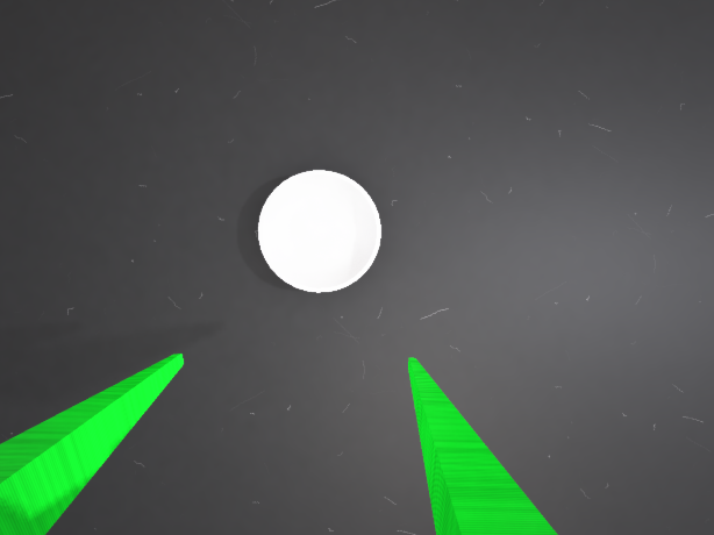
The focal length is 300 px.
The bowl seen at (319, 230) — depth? 23.6 cm
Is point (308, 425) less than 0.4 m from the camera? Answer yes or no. yes
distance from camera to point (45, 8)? 23.1 cm
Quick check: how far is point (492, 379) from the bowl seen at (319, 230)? 18.8 cm
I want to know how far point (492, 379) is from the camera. 24.7 cm
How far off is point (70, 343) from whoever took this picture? 23.3 cm
